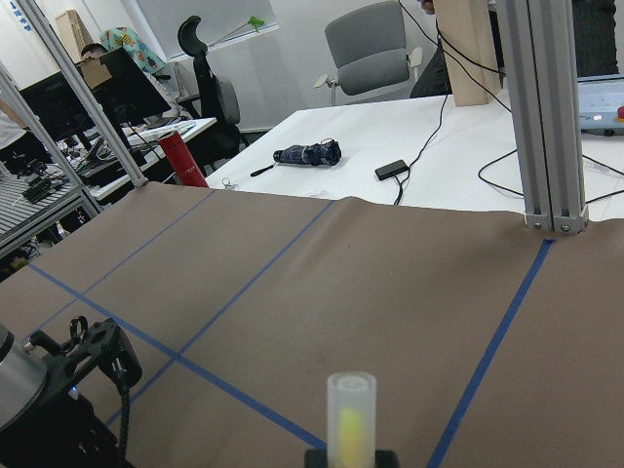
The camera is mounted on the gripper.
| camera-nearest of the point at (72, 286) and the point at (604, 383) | point at (604, 383) |
